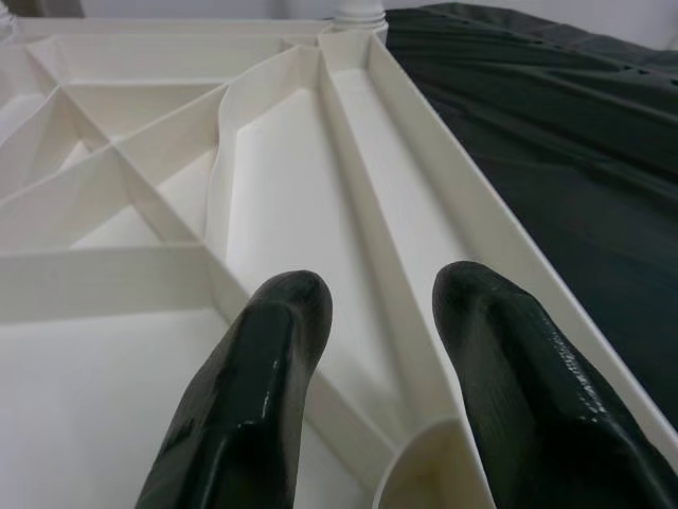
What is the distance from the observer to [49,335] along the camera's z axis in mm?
140

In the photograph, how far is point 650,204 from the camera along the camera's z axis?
27.1 centimetres

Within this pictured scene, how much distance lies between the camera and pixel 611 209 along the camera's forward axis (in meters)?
0.26

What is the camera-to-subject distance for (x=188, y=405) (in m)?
0.06

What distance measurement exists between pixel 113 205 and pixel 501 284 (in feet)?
0.56

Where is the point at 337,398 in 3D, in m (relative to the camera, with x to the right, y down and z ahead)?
(-0.002, 0.036, 0.106)

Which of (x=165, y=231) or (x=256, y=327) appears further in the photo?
(x=165, y=231)

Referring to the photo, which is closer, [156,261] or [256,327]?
[256,327]

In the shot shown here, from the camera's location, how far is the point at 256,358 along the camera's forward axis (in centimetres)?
6.4

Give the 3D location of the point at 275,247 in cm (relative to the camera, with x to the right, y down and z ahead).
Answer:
(-2.8, -0.3, 17.7)

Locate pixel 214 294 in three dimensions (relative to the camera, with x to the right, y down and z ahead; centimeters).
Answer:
(-4.5, 1.4, 14.8)

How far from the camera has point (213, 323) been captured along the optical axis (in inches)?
5.77

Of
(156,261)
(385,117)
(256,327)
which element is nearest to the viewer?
(256,327)

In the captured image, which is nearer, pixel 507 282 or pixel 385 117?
pixel 507 282

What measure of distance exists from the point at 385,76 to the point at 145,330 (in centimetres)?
23.9

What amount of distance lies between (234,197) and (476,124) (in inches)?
8.67

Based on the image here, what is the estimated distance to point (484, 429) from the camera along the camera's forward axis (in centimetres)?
7.6

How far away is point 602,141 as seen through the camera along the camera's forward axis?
1.080 feet

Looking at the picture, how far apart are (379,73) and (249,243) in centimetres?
20.0

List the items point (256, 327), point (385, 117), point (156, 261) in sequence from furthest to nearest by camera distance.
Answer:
1. point (385, 117)
2. point (156, 261)
3. point (256, 327)

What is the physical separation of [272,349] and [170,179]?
0.17 metres

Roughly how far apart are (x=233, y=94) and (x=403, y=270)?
0.16 metres

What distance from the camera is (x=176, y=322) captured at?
0.15 meters
